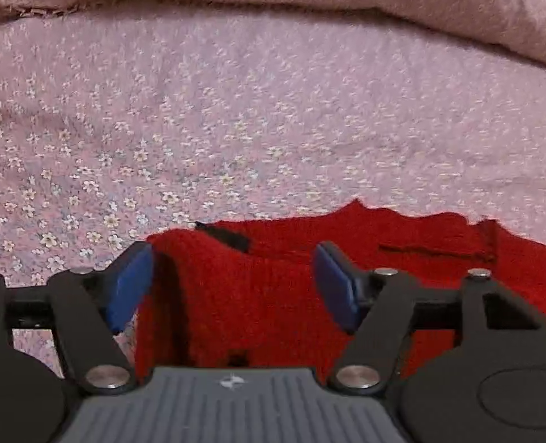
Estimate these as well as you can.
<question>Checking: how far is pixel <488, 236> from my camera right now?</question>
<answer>The camera is 34.5 centimeters from pixel <488, 236>.</answer>
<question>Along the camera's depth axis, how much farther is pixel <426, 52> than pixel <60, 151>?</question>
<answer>Just about 21.9 centimeters.</answer>
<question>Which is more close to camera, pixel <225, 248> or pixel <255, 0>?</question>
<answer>Pixel <225, 248> is closest.</answer>
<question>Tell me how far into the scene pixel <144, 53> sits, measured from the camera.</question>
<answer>That's 40.7 centimeters.</answer>
